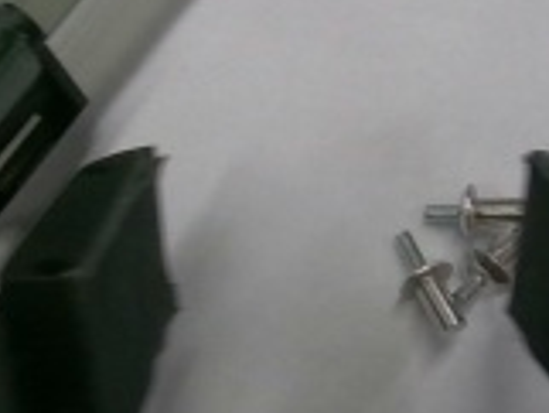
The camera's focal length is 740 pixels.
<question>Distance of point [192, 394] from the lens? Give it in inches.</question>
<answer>4.5 in</answer>
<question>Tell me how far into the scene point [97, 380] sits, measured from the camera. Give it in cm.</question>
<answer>7.5 cm</answer>
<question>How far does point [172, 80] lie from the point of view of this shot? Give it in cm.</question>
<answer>12.8 cm</answer>
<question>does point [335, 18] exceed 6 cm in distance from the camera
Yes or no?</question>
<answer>yes</answer>
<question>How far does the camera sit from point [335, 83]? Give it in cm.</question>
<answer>13.0 cm</answer>
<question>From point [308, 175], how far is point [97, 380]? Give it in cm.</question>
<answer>6.0 cm</answer>
